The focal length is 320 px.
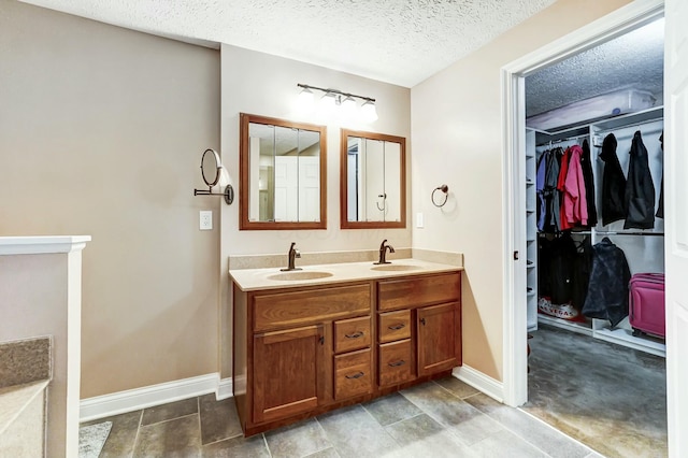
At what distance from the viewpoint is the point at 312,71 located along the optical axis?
93.2 inches

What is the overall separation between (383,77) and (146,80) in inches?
66.5

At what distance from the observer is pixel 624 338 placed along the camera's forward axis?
2885 millimetres

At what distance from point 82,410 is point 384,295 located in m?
1.86

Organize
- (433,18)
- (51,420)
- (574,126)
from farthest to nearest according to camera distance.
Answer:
(574,126) > (433,18) > (51,420)

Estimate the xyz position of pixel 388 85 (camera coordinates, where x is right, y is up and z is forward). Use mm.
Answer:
(376, 1208, 2680)

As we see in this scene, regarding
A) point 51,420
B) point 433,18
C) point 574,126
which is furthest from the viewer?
point 574,126

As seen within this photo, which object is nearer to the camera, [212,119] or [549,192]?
[212,119]

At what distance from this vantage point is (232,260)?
209cm

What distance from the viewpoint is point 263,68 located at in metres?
2.22

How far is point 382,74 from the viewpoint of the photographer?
99.8 inches

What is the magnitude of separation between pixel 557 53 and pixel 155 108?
7.79ft

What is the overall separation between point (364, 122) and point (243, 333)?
1.81 m

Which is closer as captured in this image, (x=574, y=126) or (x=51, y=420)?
(x=51, y=420)

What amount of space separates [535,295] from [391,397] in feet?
6.95

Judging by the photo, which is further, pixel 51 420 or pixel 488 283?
pixel 488 283

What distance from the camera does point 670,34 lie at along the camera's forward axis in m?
1.03

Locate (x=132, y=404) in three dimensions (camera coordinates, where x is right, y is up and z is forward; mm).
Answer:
(-1285, -1069, 1937)

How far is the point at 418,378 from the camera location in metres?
2.10

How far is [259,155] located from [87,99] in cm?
101

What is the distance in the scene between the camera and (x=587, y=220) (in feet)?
9.94

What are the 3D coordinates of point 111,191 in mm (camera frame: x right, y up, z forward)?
(-1398, 223, 1911)

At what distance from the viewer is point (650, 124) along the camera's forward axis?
9.36 feet
